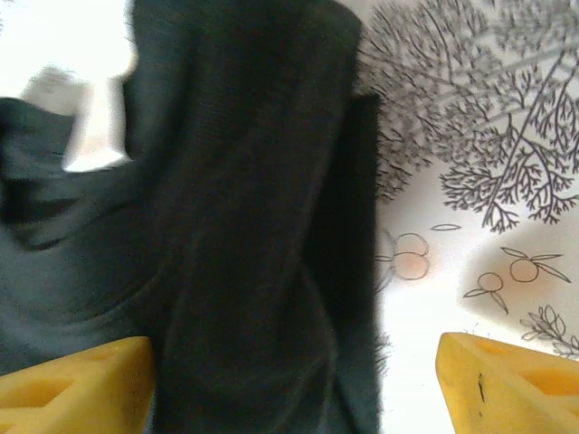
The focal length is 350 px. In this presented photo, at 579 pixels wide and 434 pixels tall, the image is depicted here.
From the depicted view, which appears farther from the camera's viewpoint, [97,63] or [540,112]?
[97,63]

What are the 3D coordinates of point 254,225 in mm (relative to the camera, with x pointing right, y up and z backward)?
(-10, -2, -99)

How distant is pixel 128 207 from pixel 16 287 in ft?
0.14

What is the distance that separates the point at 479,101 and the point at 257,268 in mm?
77

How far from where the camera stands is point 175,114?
102 mm

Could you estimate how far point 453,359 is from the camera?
8.5 cm

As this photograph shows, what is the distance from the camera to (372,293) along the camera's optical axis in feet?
0.38

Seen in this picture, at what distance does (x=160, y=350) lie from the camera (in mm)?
93

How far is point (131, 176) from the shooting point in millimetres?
103

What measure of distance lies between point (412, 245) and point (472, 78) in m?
0.05

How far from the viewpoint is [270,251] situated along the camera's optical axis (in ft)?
0.33

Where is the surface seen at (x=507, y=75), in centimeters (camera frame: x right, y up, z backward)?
(5.7, 3.7, -9.2)

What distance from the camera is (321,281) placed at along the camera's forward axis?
121mm

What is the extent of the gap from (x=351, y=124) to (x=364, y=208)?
27 millimetres

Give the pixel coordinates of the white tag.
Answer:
[90,127]

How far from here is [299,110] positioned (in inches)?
4.06

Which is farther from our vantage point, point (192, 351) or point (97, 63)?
point (97, 63)
